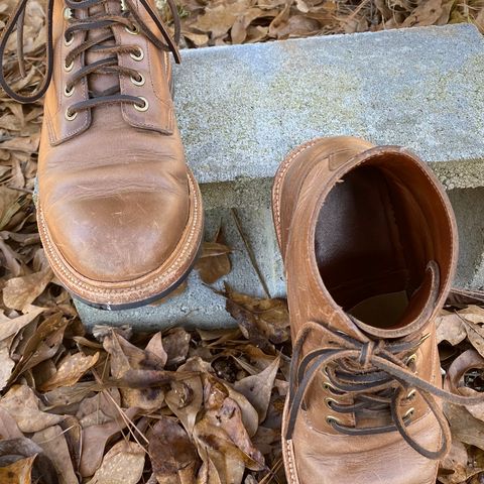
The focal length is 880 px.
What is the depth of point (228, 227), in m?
0.725
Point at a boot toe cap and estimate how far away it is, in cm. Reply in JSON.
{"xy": [117, 234], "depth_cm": 57.3}
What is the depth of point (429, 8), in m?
0.935
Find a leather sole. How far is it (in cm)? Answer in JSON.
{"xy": [142, 283], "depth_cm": 58.7}
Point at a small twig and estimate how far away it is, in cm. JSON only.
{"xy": [250, 252], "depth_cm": 73.0}
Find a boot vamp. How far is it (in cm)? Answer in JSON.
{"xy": [115, 197], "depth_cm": 58.0}
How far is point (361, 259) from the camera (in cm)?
61.6
